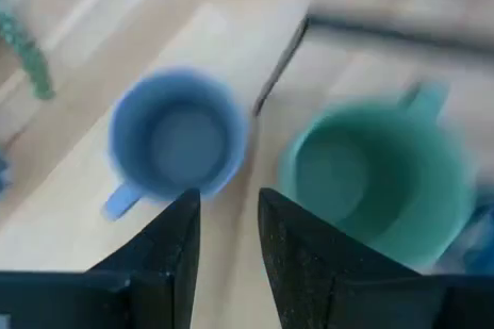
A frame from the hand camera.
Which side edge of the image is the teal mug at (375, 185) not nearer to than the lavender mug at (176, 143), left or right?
left
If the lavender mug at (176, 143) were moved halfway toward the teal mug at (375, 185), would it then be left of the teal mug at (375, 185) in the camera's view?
yes
